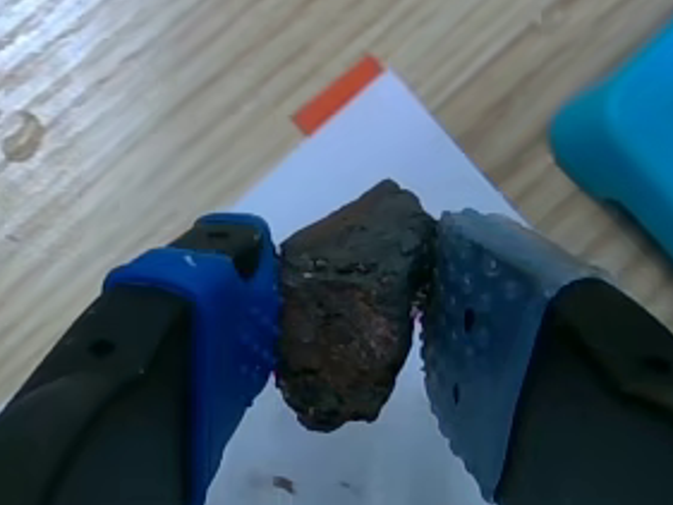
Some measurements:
Guess how far the dark mineral near (348, 309) is from the lens. Reply in plain English. The dark mineral near (348, 309) is at a depth of 129 mm.
How far is pixel (513, 187) from where the picture was taken? Reply in plain English. Measured from the camera, pixel (513, 187) is 166 mm away.
Distance of pixel (602, 58) from the lens? Reply in plain English. Pixel (602, 58) lies at roughly 176 mm from the camera.
Camera distance of pixel (314, 192)? Reply in plain English. From where the picture was taken, pixel (314, 192) is about 158 mm away.
What's the distance from my viewpoint to pixel (405, 314)? Reply in plain English. The photo places pixel (405, 314) at a depth of 132 mm.
distance camera pixel (125, 415)
Reply in plain English. Along the camera's viewing axis, pixel (125, 415) is 93 mm out.
Checking: how far is pixel (508, 49) from my camera right now? Reply in plain English. Pixel (508, 49) sits 173 mm from the camera.
